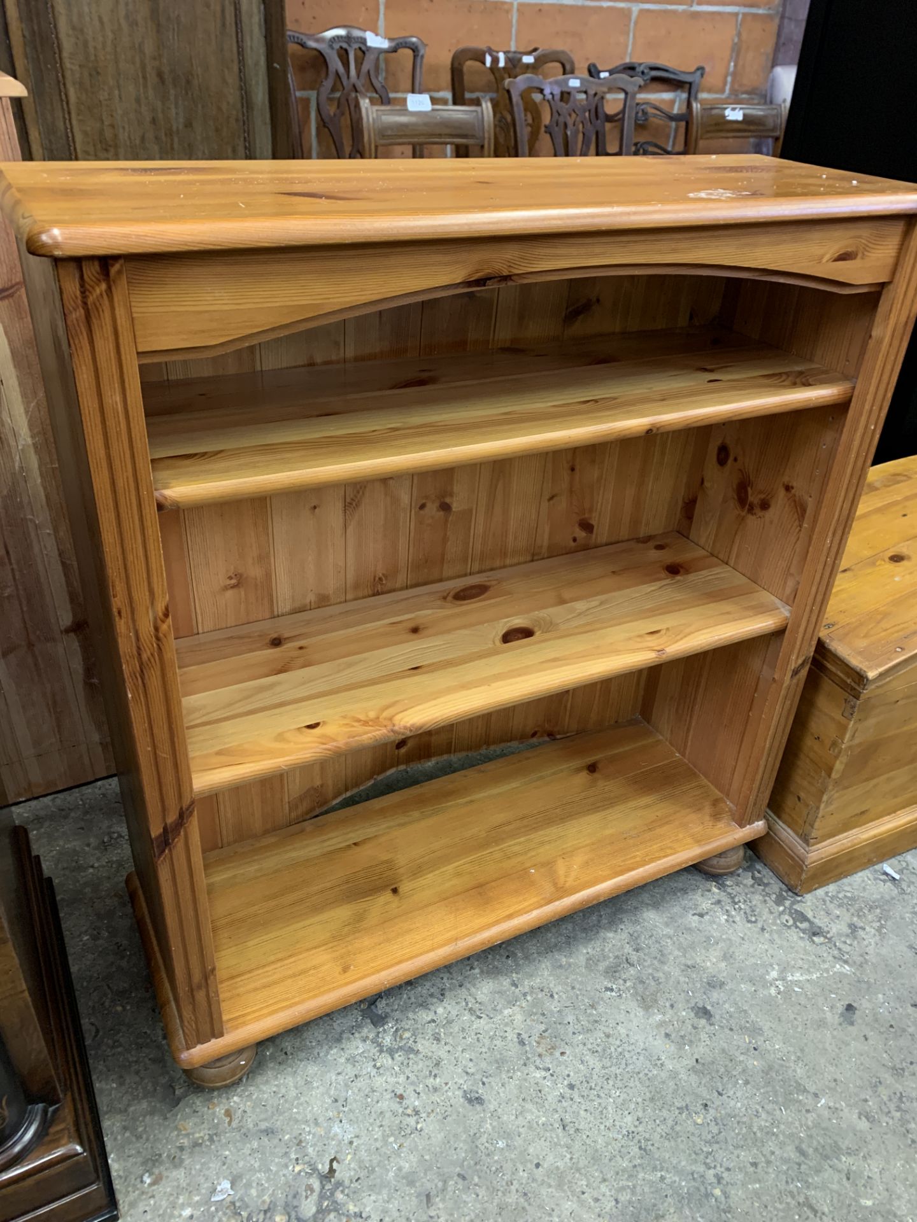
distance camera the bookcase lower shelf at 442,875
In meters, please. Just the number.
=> 1.91
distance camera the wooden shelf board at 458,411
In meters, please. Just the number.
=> 1.54
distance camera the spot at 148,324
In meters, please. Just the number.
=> 1.26
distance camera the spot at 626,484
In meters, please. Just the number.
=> 1.94
